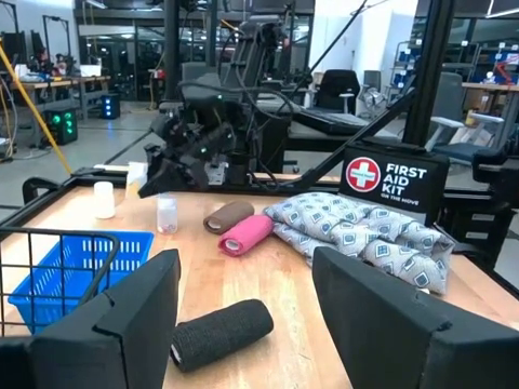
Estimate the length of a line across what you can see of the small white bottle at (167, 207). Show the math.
True size ≈ 6.5 cm
Opposite edges: (167, 193), (167, 233)
Size in the image = 233 - 193 = 40 px
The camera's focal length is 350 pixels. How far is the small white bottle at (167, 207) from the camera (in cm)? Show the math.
Distance = focal length × true size / size in the image = 350 × 6.5 / 40 = 56.9 cm
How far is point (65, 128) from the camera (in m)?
4.447
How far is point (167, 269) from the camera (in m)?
0.088
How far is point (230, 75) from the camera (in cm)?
65.6
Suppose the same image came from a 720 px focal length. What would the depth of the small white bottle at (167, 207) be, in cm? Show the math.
Distance = focal length × true size / size in the image = 720 × 6.5 / 40 = 117.0 cm
